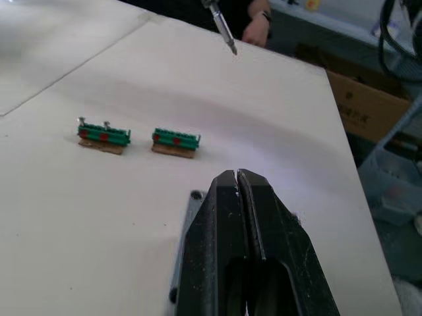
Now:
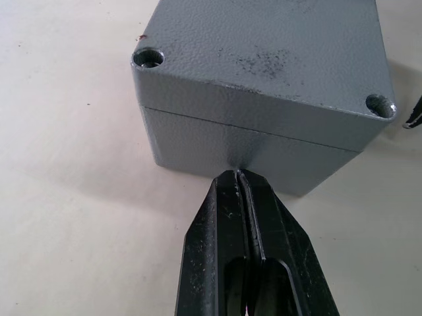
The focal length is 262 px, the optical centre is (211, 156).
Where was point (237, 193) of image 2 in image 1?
on the gripper
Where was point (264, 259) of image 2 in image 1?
on the gripper
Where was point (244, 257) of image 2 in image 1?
on the gripper
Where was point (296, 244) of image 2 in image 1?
on the gripper
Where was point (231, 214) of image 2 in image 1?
on the gripper
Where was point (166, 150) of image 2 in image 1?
out of view
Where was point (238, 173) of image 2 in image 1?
on the gripper
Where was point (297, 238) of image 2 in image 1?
on the gripper
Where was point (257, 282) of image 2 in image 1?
on the gripper
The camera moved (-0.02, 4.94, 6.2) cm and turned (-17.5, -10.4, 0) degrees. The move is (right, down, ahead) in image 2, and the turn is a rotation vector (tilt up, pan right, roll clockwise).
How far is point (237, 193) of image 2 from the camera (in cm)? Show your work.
Match in image 1: it moves with the camera, so can't triangulate
Depth by eye: about 8.1 cm
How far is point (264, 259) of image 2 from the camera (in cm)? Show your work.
Match in image 1: it moves with the camera, so can't triangulate
Depth by eye: about 5.7 cm
